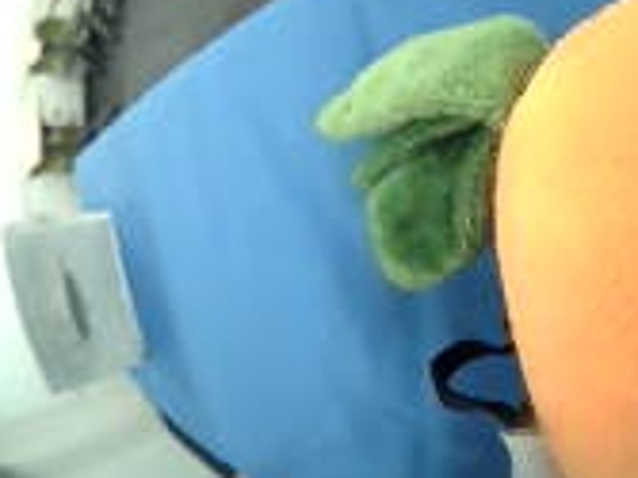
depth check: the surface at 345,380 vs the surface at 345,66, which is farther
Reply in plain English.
Of the surface at 345,380 and the surface at 345,66, the one sitting further away is the surface at 345,380.
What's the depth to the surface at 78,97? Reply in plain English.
Seen from the camera, the surface at 78,97 lies at a depth of 2.149 m.
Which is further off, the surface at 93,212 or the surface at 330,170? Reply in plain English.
Of the two, the surface at 93,212 and the surface at 330,170, the farther is the surface at 93,212.
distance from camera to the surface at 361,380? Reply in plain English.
From the lens, the surface at 361,380 is about 0.178 m away.
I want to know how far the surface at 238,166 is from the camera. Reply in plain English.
The picture puts the surface at 238,166 at a depth of 0.190 m.
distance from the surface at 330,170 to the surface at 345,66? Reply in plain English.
The surface at 330,170 and the surface at 345,66 are 0.054 m apart.
